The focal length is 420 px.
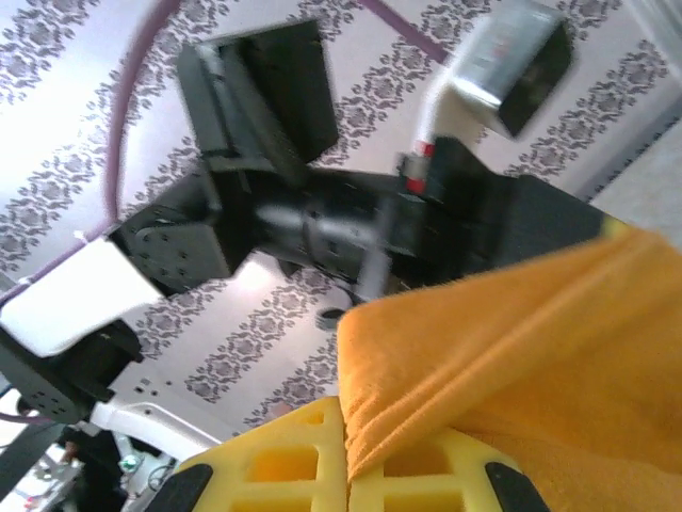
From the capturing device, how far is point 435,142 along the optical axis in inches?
5.86

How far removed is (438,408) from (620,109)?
0.780m

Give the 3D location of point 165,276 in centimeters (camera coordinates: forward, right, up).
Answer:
(24.9, -10.5, -1.0)

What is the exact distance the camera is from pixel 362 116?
65.1 cm

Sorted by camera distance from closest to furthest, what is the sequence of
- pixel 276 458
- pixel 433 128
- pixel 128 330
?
pixel 276 458, pixel 433 128, pixel 128 330

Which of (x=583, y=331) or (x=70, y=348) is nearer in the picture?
(x=583, y=331)

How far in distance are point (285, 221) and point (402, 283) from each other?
82 mm

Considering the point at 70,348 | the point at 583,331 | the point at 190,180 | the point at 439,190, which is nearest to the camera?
the point at 583,331

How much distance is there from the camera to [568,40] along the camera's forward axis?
168 millimetres

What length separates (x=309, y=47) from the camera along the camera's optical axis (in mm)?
180

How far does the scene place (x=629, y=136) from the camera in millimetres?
673

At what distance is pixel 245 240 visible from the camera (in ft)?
0.792

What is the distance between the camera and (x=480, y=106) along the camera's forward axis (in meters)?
0.172

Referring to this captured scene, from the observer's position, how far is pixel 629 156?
681mm

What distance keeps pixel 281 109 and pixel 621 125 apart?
0.698 m

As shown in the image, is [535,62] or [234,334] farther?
[234,334]

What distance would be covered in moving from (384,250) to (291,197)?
8.0 centimetres

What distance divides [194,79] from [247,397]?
0.688 meters

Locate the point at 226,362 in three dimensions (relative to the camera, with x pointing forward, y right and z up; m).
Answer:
(0.760, -0.208, -0.184)

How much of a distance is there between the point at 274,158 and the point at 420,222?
83mm

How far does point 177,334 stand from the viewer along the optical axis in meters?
0.740

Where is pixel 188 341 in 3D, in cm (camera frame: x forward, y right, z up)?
(74.5, -27.3, -14.5)
